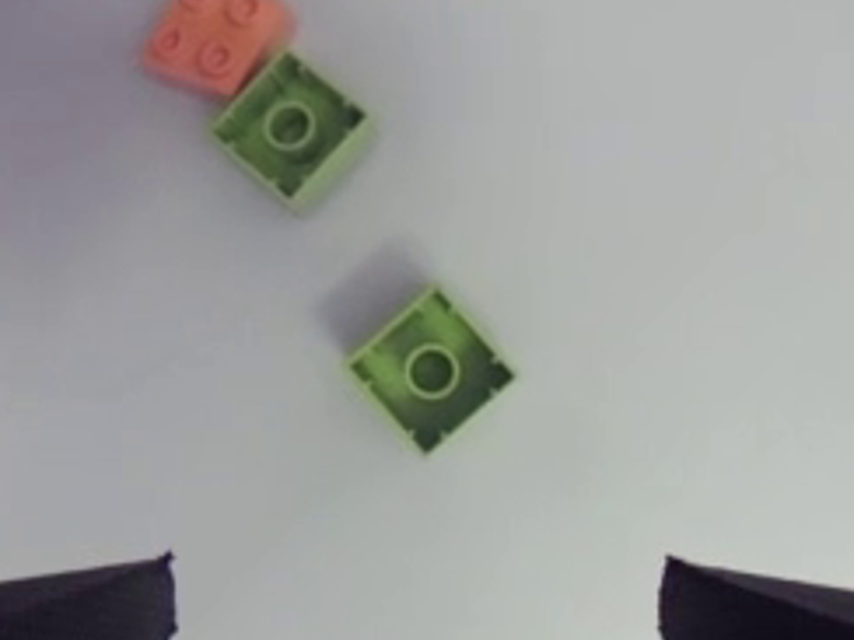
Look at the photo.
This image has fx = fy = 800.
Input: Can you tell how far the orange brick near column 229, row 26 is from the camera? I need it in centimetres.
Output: 19.7 centimetres
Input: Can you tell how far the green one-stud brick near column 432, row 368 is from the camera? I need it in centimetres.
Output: 20.1 centimetres
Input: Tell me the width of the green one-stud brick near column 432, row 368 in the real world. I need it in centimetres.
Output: 3.0 centimetres
